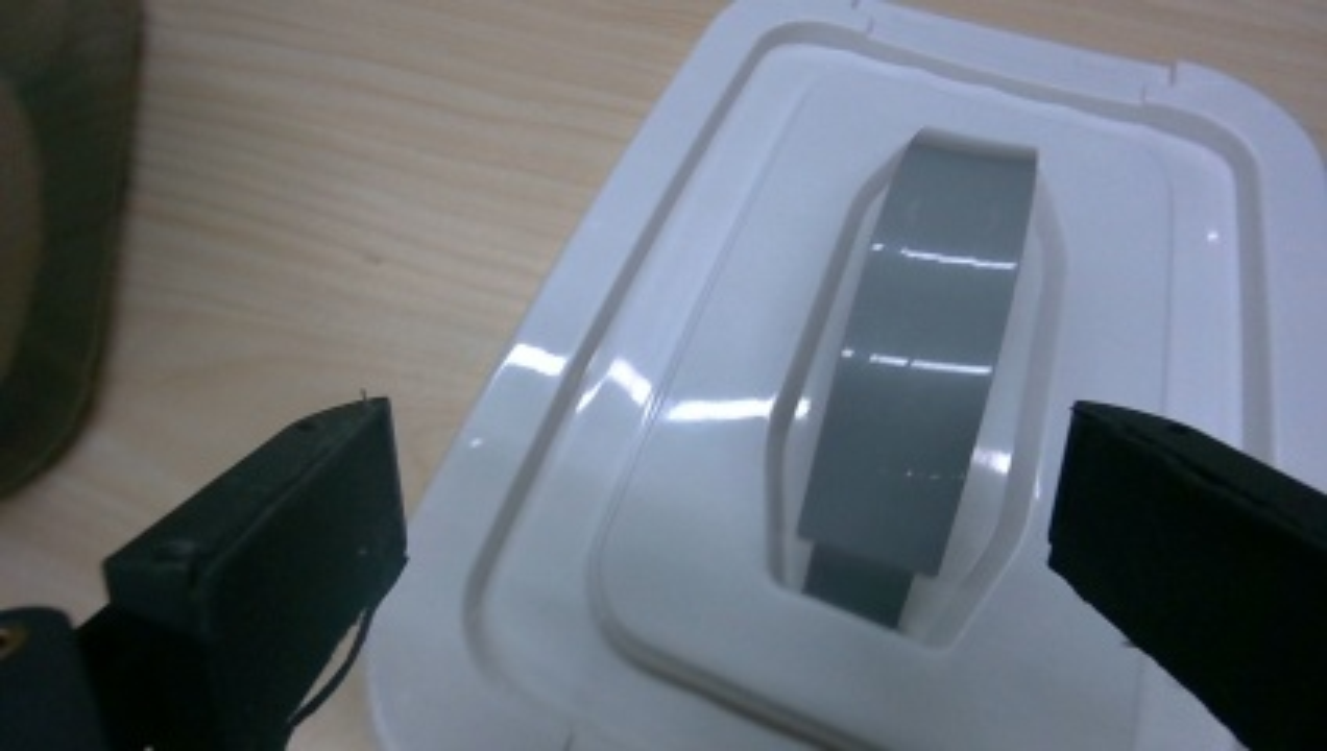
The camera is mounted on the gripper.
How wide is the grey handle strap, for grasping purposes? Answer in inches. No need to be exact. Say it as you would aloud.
one inch

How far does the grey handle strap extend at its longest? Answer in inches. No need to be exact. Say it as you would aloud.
four inches

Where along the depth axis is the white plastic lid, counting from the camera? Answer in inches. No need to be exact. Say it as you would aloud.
five inches

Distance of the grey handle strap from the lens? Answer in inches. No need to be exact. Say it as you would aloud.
four inches

